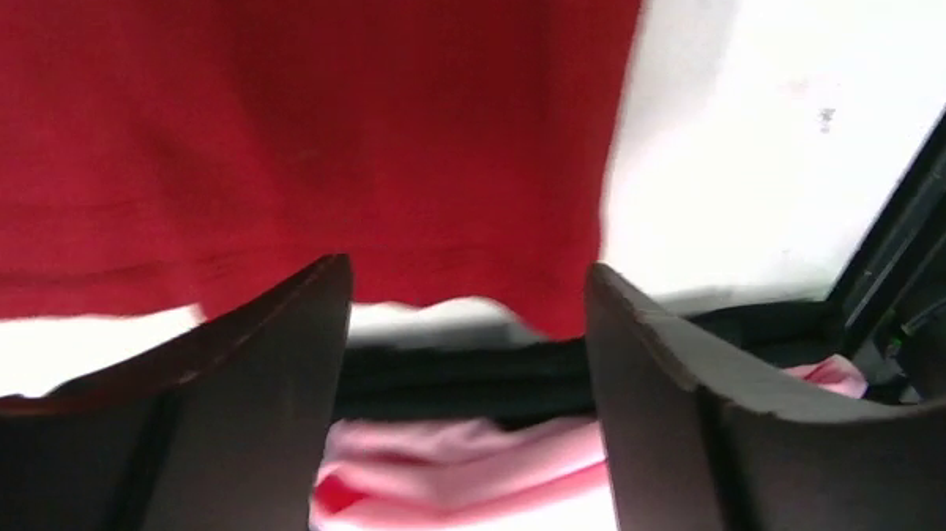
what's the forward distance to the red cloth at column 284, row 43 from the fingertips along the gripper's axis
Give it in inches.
~1.4 inches
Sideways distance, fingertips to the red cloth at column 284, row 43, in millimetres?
left 41 millimetres
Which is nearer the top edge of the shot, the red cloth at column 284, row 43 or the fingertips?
the red cloth at column 284, row 43
